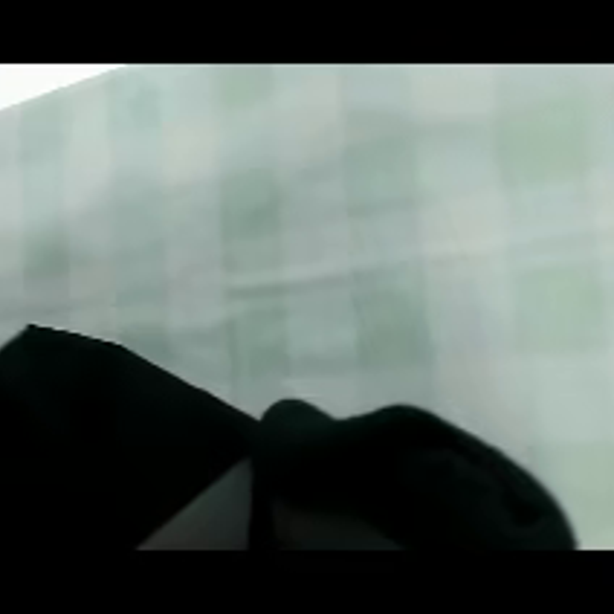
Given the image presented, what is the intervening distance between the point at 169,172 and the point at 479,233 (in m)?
0.194

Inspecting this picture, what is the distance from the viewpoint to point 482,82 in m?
0.352

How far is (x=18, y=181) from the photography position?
468 millimetres

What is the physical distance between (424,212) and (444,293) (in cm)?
4.4

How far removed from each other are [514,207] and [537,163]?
2.3 cm

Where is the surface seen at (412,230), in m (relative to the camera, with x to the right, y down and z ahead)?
(0.055, -0.040, 0.358)

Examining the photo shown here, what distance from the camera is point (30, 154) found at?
464 millimetres

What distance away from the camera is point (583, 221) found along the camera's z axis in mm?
327

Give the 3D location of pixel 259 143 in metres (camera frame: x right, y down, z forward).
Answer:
(-0.028, -0.096, 0.396)

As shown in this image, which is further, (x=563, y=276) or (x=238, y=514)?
(x=563, y=276)

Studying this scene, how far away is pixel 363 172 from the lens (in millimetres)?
370

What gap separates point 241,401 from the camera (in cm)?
39.0

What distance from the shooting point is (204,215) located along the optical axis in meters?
0.406

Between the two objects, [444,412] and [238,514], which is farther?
[444,412]

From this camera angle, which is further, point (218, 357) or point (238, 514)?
point (218, 357)

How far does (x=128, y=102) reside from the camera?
0.435 meters

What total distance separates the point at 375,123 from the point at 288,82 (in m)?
0.061

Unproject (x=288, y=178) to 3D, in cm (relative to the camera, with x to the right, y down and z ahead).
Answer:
(-1.1, -7.4, 38.7)

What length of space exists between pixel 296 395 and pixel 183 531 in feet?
0.797

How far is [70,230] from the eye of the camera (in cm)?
44.6
